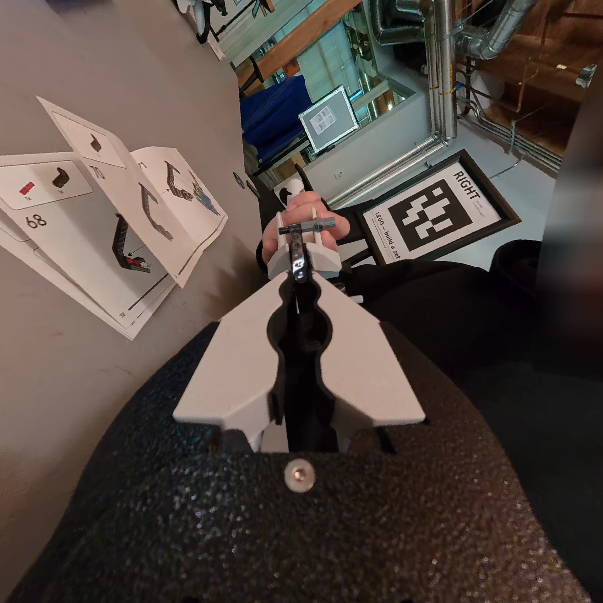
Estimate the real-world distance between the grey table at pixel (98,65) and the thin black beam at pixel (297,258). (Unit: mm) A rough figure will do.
319 mm.
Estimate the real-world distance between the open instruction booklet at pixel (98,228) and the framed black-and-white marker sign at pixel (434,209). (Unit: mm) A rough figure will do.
700 mm.
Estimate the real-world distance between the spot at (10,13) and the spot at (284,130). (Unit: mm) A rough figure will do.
2740 mm.
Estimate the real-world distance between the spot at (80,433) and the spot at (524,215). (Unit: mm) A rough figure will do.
3583 mm.
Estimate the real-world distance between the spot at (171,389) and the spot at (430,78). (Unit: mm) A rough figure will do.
4312 mm.
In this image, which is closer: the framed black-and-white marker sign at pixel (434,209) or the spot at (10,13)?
The spot at (10,13).
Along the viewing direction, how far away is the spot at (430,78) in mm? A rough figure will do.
3034 mm.
